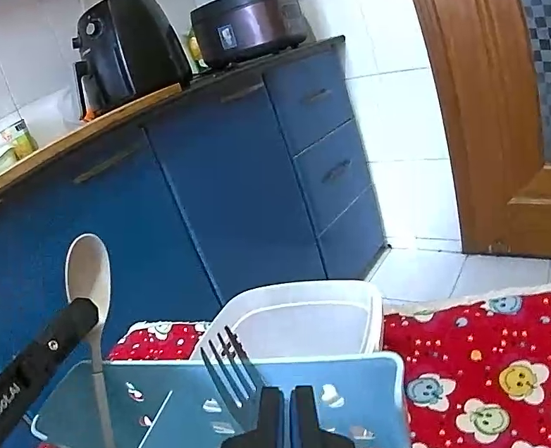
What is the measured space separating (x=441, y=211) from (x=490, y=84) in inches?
19.04

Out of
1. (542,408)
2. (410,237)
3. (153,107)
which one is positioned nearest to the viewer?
(542,408)

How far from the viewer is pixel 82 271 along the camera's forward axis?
0.757ft

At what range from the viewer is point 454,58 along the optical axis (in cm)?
109.0

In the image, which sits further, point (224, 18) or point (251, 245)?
point (224, 18)

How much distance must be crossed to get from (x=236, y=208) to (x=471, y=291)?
2.535 ft

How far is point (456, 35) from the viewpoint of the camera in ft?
3.45

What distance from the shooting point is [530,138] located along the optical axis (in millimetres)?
1070

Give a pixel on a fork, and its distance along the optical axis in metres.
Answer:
(230, 368), 0.191 metres

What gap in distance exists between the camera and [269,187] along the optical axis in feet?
3.45

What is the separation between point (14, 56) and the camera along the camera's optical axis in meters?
0.99

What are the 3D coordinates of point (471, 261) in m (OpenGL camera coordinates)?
(0.657, -0.111, -1.348)

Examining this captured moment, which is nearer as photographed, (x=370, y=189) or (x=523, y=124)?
(x=523, y=124)

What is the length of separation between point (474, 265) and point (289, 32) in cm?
93.1

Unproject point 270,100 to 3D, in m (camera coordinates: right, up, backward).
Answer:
(-0.012, 0.309, -1.049)

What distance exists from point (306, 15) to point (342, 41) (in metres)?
0.15

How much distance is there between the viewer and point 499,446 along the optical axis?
232mm

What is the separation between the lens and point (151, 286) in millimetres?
782
